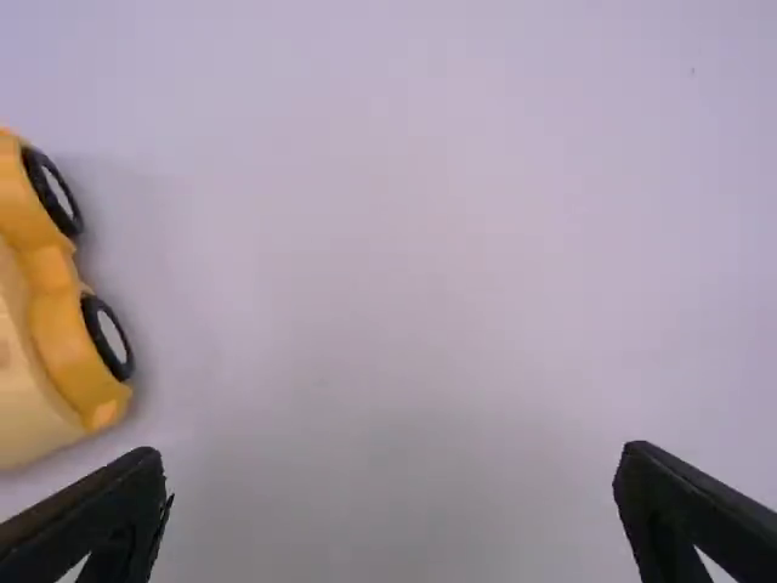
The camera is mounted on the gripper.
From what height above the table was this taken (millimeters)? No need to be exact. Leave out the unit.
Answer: 166
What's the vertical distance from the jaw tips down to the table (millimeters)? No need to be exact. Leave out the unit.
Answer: 69
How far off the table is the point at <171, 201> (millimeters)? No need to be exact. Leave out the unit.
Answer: 0
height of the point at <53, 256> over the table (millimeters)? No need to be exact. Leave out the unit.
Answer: 21
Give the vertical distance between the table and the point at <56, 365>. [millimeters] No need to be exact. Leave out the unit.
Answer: 31
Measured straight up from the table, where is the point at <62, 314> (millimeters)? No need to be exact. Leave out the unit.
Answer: 30
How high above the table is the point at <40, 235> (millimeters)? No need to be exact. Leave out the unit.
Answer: 23
